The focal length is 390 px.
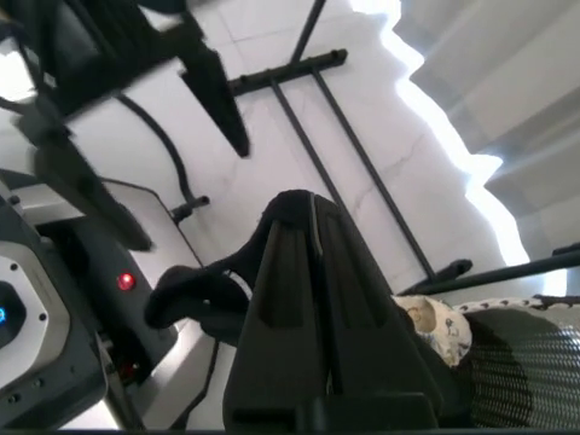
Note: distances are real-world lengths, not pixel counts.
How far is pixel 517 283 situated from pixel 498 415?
377 millimetres

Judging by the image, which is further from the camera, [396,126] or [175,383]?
[396,126]

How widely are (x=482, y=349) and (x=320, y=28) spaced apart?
1016 millimetres

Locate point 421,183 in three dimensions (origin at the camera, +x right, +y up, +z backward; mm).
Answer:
(383, 101, -1156)

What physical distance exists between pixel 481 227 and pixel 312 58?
2.299ft

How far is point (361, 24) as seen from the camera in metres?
1.256

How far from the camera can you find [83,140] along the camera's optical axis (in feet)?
2.948

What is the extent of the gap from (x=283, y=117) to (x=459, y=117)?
0.554 m

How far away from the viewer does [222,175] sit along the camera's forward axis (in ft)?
3.262

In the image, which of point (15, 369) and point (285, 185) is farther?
point (285, 185)

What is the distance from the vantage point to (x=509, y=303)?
1.924ft

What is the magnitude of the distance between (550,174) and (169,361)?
1.027 metres

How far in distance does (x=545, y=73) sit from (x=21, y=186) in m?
1.161

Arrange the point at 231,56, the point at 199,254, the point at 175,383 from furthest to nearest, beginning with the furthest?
the point at 231,56, the point at 199,254, the point at 175,383

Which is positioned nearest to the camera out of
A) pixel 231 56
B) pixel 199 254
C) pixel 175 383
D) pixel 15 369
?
pixel 15 369

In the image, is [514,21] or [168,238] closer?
[168,238]

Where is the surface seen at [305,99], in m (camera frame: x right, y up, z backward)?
(0.043, 0.341, -1.131)

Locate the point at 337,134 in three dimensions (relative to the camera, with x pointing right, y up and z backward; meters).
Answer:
(0.136, 0.238, -1.128)

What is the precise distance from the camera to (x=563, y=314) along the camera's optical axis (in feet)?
2.208

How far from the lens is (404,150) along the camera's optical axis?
3.847 ft

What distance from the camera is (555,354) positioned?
803mm

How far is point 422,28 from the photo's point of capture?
4.042ft

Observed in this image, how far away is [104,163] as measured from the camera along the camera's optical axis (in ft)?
2.953
